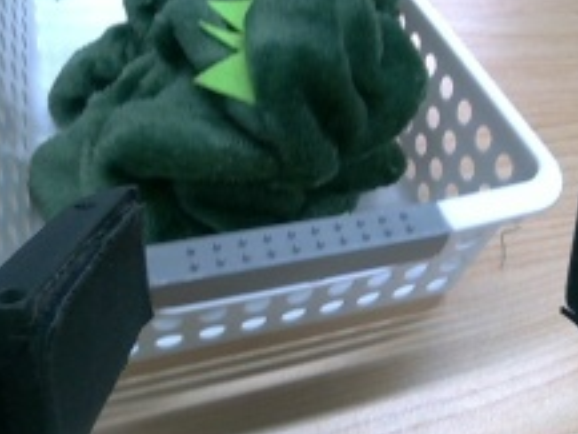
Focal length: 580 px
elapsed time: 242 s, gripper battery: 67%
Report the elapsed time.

The elapsed time is 242 s.

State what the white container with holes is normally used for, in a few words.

Storing or carrying items

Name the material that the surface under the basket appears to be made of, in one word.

Wood

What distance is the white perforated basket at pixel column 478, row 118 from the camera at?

Approximately 202mm

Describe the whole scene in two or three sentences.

A white plastic basket with round holes in its sides holds a dark green, plush fabric item with bright green pointed pieces on it. The near rim of the basket has a grey section covered in small raised dots. Black gripper parts are visible at the left and right edges of the photo.

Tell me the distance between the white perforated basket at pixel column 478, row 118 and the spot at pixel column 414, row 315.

Approximately 79mm

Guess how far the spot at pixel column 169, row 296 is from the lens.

Approximately 143mm

